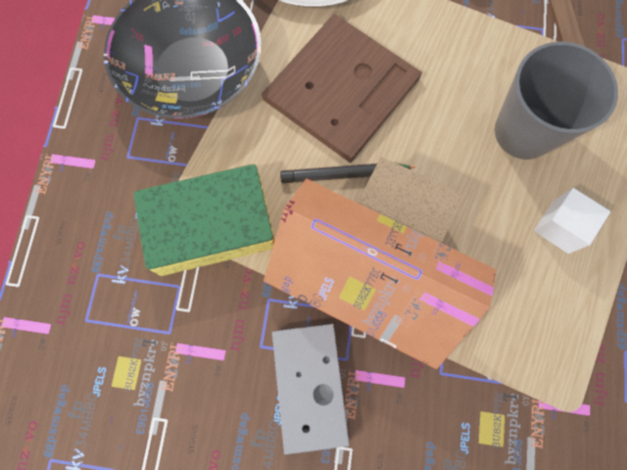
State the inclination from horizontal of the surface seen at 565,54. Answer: about 81°
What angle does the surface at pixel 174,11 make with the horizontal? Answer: about 44°
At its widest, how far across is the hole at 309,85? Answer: about 0.9 centimeters
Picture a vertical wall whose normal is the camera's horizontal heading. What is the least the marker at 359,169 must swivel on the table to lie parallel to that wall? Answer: about 5°
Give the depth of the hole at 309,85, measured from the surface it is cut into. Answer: about 0.7 centimeters
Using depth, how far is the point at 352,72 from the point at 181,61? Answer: about 17.1 centimeters
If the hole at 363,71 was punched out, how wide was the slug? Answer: about 1.8 centimeters
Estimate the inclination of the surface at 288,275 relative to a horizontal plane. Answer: about 57°
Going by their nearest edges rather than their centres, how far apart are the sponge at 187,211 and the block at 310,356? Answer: about 7.3 centimeters
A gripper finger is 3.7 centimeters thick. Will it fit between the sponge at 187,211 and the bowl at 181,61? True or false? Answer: true
